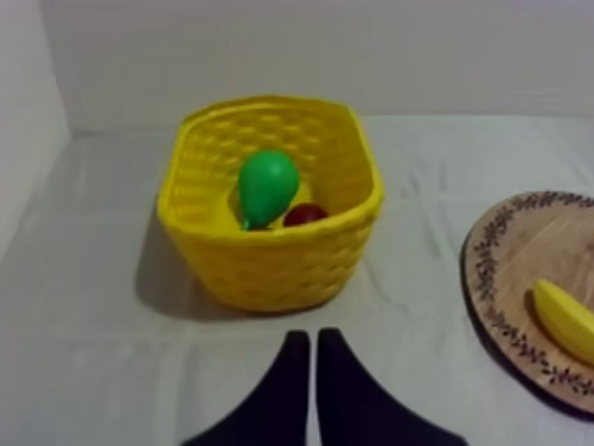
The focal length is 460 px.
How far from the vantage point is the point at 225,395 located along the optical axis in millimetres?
348

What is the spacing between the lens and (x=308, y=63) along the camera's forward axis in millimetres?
665

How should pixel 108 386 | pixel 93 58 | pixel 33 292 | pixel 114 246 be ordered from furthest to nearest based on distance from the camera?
pixel 93 58 > pixel 114 246 > pixel 33 292 > pixel 108 386

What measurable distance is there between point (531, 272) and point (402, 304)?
0.458 ft

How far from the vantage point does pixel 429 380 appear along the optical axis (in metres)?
0.345

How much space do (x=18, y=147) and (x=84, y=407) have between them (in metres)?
0.382

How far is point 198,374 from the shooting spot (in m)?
0.363

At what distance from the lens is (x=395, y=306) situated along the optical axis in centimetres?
40.8

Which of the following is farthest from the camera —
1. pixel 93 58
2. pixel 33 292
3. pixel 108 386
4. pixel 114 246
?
pixel 93 58

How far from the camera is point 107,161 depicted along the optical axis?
642mm

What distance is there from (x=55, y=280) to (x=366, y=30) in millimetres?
539

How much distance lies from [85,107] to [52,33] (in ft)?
0.460

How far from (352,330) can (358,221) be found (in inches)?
4.04

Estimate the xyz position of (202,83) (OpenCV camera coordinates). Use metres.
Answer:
(-0.147, -0.216, 0.679)

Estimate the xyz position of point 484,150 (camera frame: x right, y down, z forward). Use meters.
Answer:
(0.265, -0.104, 0.608)

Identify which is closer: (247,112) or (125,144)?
(247,112)

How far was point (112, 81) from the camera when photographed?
2.188ft

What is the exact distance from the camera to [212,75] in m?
0.670

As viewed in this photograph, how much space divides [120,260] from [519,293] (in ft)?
1.356

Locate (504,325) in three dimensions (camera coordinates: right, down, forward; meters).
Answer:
(0.184, 0.091, 0.371)

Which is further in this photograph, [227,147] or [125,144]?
[125,144]

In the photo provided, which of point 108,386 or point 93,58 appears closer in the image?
point 108,386

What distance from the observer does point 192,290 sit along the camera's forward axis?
437 millimetres
